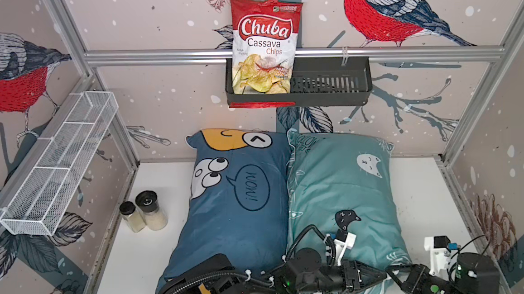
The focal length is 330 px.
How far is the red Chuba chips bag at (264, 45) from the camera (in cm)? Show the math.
Physical span ≈ 16.7 cm
Edges: (233, 45), (296, 45)
Span in the image = 296 − 233 = 63 px
Distance from the camera = focal length × physical span / span in the image = 330 × 16.7 / 63 = 87.5 cm
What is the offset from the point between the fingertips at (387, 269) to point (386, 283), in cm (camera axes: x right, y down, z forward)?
-0.1, 3.4, 0.4
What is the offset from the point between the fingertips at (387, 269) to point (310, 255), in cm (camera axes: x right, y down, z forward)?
-18.7, -4.8, -8.1
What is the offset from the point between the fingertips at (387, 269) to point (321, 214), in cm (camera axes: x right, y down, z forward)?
-13.3, -11.6, 13.1
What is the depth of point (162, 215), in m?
1.03
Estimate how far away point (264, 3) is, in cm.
84.2
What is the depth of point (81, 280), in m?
0.95
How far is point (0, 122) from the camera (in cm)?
69.3
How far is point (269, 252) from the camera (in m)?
0.85
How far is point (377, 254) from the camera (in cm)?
85.0
